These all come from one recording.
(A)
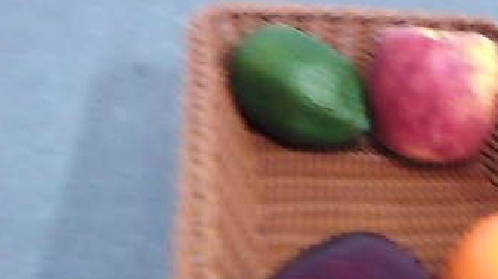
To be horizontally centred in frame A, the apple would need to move left.
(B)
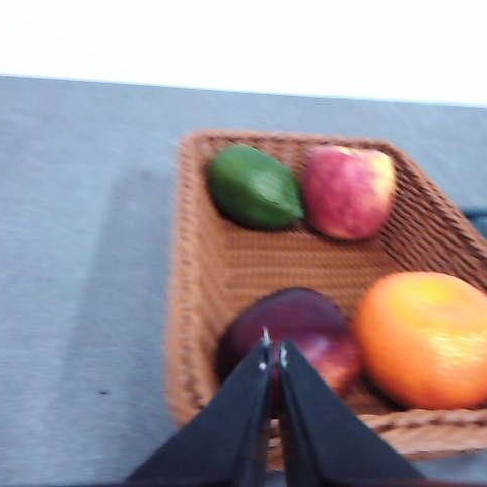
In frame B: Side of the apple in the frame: right.
